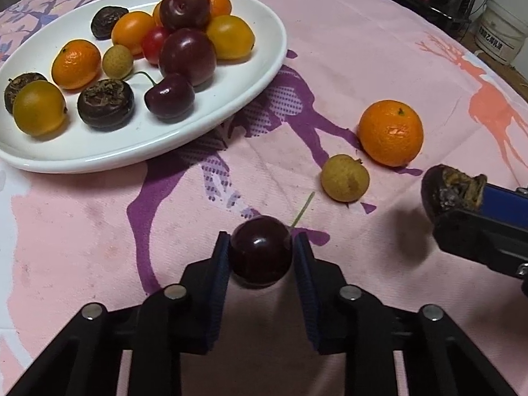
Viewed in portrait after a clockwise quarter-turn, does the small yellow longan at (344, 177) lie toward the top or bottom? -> Bottom.
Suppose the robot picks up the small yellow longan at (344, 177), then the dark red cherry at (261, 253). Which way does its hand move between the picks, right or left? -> Left.
